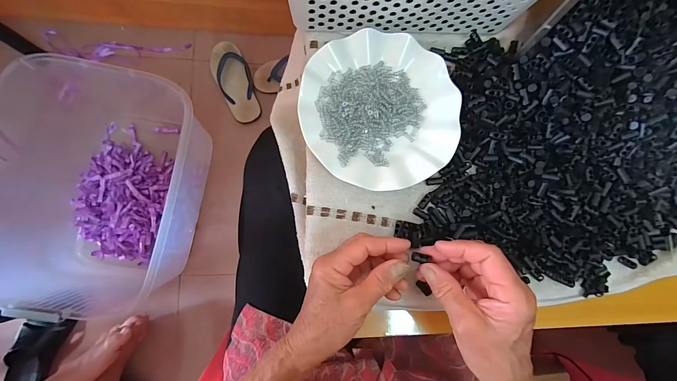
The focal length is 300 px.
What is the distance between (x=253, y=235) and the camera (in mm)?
418

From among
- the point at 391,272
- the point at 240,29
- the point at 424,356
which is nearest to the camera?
the point at 391,272

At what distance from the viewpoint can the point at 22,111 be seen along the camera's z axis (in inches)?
29.85

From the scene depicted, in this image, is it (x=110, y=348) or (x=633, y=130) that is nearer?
(x=633, y=130)

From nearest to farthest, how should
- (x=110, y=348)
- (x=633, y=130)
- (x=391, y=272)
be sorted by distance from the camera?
1. (x=391, y=272)
2. (x=633, y=130)
3. (x=110, y=348)

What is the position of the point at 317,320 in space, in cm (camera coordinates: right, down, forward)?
(-1.9, 11.3, 25.9)

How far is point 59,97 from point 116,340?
0.626 m

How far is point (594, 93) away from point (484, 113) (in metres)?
0.116

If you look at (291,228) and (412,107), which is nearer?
(412,107)

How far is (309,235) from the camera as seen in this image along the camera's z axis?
1.110 ft

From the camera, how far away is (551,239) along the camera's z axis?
35.0 centimetres

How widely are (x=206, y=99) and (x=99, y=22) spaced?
35.3 cm

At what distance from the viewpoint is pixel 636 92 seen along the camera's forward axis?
1.098 feet

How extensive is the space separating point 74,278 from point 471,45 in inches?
39.25

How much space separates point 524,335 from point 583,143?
0.249 metres

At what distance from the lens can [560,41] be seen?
0.313 m

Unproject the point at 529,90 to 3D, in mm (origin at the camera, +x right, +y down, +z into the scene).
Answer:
(215, -112, 334)

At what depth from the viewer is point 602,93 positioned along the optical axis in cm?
32.5

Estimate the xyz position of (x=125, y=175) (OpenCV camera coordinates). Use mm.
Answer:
(-536, -38, 749)

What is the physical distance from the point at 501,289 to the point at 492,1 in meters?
0.293

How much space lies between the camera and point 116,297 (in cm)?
85.4

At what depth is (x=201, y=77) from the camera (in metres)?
0.832

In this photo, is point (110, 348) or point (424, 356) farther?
point (110, 348)
